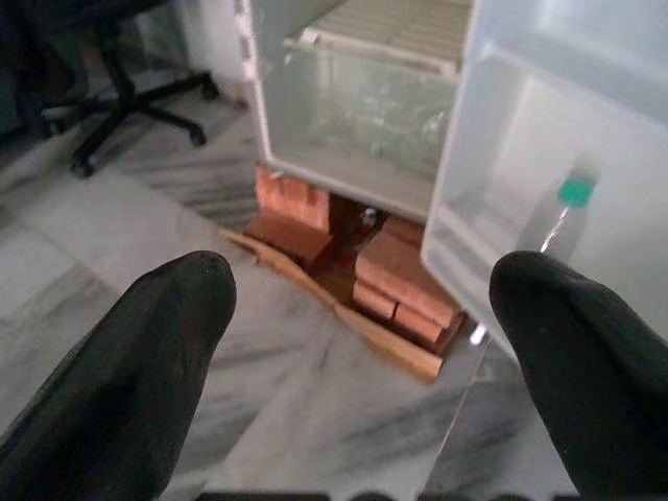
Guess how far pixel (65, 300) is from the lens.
Its depth is about 93.3 cm.
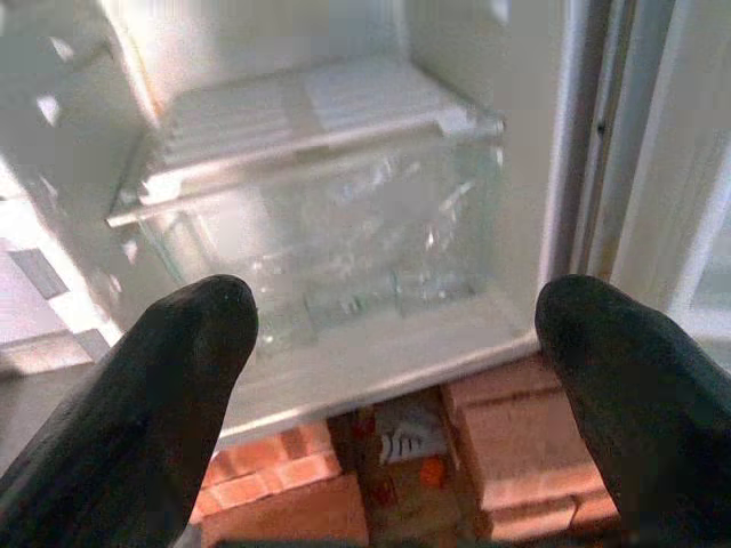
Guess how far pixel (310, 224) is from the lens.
Its depth is about 44.6 cm.
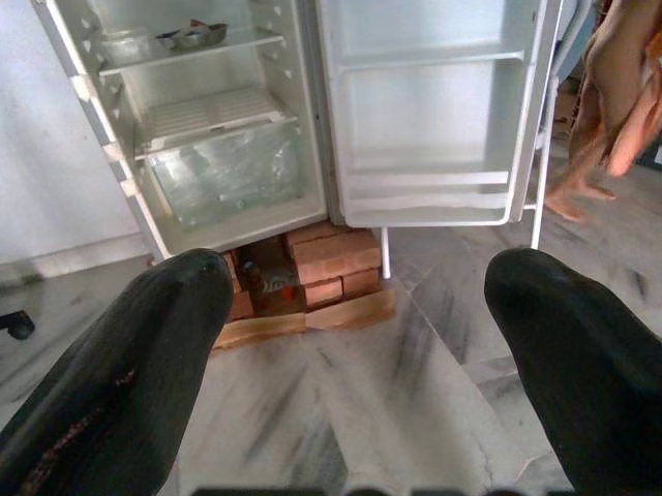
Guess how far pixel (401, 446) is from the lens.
Its depth is about 80.1 cm.
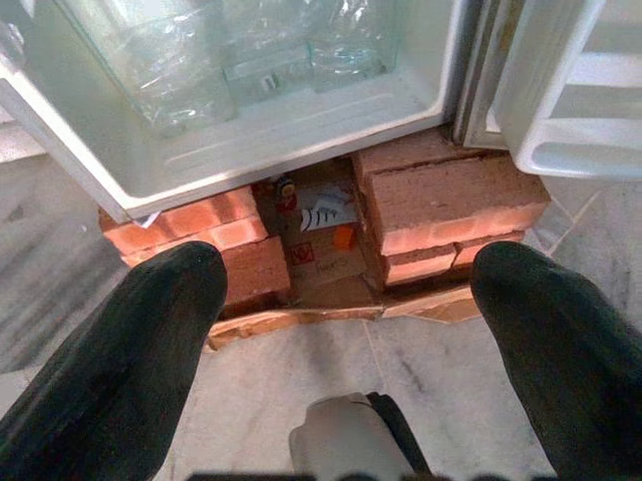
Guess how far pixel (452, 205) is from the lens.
Its depth is about 46.7 cm.
